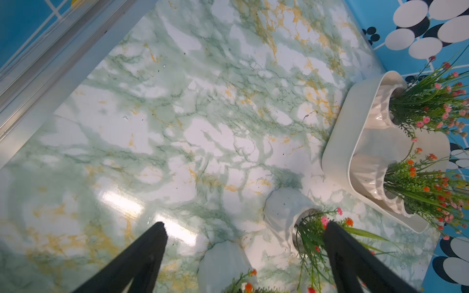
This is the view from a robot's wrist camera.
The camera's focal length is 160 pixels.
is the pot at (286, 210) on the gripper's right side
yes
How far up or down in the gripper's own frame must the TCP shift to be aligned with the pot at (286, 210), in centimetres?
down: 14.1 centimetres
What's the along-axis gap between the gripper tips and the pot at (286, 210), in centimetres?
about 13.4 centimetres
